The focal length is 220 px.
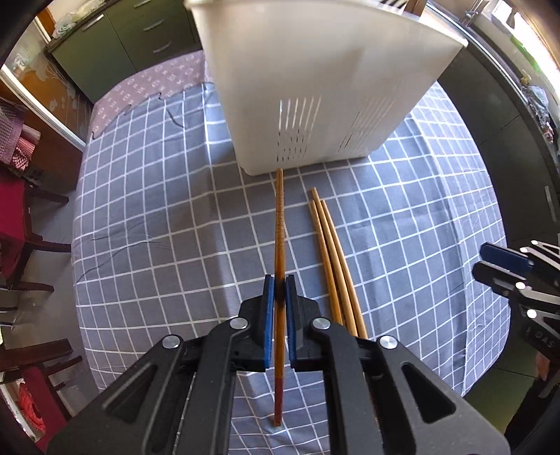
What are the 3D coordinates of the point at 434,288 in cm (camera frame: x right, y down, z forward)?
(16.4, 6.2, 17.7)

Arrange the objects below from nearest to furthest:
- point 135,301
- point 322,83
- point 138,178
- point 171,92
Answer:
1. point 322,83
2. point 135,301
3. point 138,178
4. point 171,92

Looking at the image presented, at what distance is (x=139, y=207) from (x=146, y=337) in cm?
13.0

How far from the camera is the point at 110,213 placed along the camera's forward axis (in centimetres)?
18.2

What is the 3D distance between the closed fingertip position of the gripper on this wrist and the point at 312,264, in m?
0.057

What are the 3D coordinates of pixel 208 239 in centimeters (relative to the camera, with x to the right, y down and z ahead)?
(-6.0, 0.9, 18.0)

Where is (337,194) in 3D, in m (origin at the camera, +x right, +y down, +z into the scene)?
(0.055, -0.032, 0.191)

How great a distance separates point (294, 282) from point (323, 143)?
4.22 inches

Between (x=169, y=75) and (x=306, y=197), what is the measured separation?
268 mm

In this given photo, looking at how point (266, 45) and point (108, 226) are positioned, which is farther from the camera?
point (108, 226)

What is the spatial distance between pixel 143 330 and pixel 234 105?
0.669 feet

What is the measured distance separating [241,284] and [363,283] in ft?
0.349

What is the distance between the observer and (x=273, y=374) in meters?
0.160

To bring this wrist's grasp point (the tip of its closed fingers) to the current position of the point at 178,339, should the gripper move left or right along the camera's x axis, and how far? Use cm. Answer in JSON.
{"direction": "left", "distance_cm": 3.8}

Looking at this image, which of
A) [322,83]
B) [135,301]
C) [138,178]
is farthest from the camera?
[138,178]

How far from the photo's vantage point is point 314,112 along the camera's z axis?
113 mm

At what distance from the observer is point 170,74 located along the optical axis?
0.222 metres

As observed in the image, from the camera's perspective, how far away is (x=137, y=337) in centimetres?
15.9

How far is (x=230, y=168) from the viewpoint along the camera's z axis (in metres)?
0.193

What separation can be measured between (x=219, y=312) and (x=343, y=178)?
0.165m

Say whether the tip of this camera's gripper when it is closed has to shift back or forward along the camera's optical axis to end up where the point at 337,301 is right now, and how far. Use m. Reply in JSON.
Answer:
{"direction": "forward", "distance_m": 0.039}

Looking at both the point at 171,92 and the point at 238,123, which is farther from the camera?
the point at 171,92

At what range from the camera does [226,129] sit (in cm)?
20.1

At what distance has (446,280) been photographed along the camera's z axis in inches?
7.01

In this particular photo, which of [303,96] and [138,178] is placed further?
[138,178]

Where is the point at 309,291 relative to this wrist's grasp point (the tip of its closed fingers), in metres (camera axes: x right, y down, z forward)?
(0.026, 0.017, 0.044)

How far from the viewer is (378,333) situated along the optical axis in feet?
0.549
